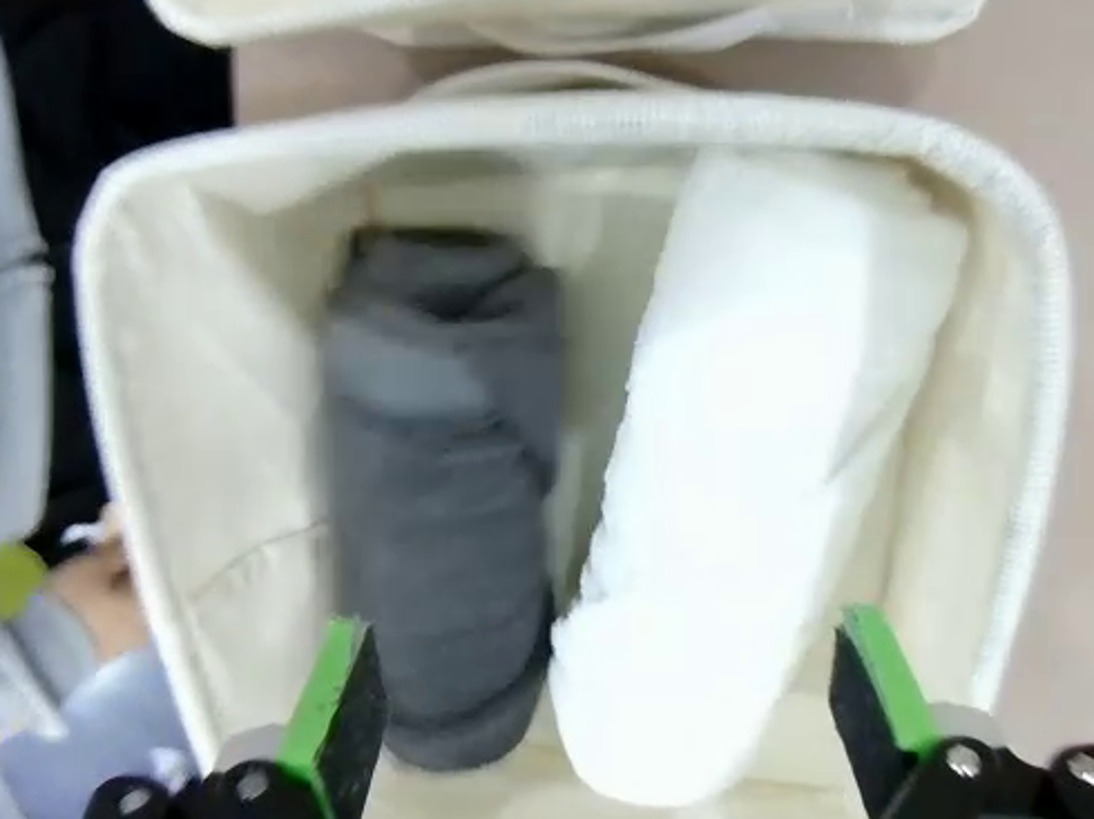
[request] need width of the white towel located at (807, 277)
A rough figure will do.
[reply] 7 cm
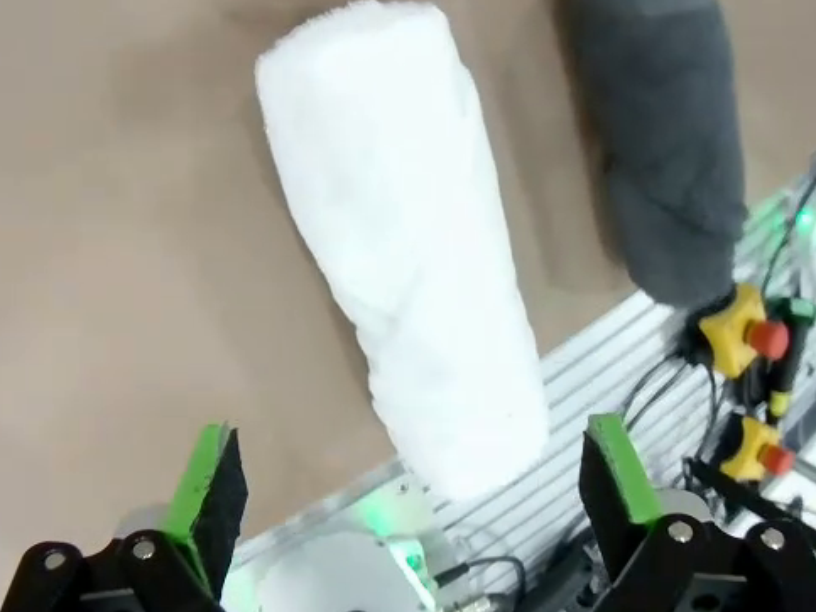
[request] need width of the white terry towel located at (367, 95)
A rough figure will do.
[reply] 8 cm
